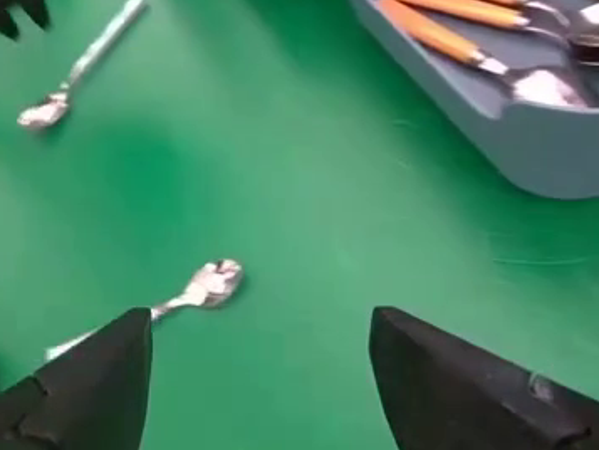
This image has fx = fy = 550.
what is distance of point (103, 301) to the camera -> 39.5 centimetres
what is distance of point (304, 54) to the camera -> 44.4 centimetres
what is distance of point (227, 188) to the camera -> 41.0 centimetres
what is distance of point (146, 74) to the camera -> 48.4 centimetres
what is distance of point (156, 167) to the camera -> 43.6 centimetres
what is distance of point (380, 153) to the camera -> 39.0 centimetres
